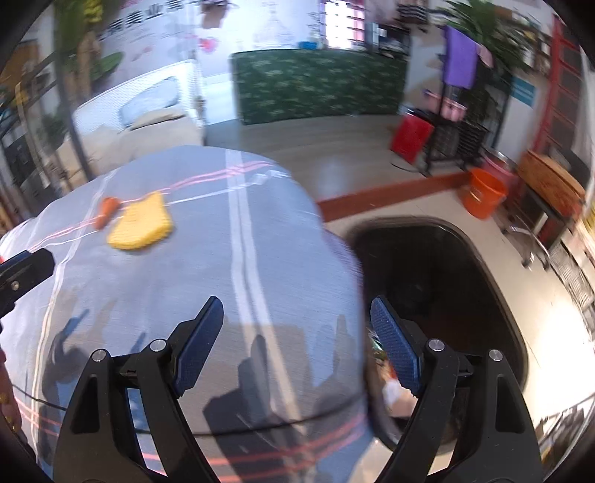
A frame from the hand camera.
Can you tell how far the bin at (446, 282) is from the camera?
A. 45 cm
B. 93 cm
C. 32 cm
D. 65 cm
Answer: C.
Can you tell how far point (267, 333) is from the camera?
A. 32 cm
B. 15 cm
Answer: B.
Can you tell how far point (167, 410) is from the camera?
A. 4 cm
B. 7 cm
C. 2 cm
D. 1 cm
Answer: A.
